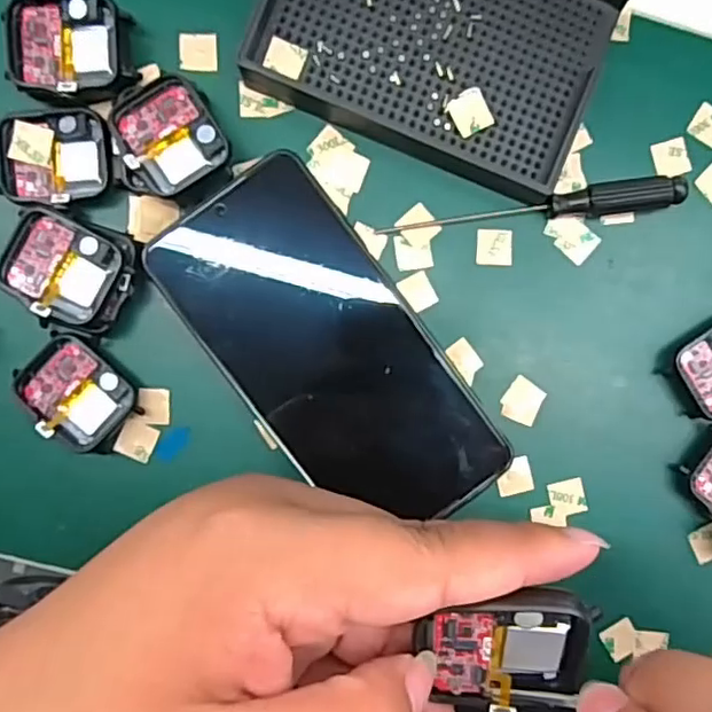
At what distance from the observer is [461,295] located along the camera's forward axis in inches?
11.56

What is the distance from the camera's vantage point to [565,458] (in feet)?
0.96

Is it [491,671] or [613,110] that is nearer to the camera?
[491,671]

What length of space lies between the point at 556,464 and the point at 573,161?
0.13 metres

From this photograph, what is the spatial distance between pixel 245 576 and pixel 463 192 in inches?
8.14

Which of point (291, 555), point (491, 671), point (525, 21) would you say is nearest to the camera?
point (291, 555)

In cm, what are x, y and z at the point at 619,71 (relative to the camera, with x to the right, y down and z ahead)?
(11.6, -12.4, 28.9)

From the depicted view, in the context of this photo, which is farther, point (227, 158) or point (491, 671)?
point (227, 158)

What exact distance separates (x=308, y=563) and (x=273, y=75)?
0.698ft

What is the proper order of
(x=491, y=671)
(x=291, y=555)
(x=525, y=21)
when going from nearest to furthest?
(x=291, y=555) → (x=491, y=671) → (x=525, y=21)

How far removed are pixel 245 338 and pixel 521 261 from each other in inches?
4.83

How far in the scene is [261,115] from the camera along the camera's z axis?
29.5 cm

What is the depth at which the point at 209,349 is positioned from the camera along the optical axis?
11.24 inches

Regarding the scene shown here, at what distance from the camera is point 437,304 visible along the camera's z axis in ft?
0.96

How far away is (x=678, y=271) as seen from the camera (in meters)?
0.29

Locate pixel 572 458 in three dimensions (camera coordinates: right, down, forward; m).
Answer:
(0.098, 0.046, 0.293)

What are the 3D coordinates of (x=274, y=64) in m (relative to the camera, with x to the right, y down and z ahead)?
(-0.031, -0.117, 0.281)

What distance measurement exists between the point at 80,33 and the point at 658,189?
24.2 centimetres

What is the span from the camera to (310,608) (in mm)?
140

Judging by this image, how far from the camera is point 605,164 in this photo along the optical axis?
0.29 meters

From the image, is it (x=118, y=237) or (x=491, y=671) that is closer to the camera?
(x=491, y=671)

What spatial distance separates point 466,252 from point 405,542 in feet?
0.57

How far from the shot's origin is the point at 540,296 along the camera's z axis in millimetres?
293
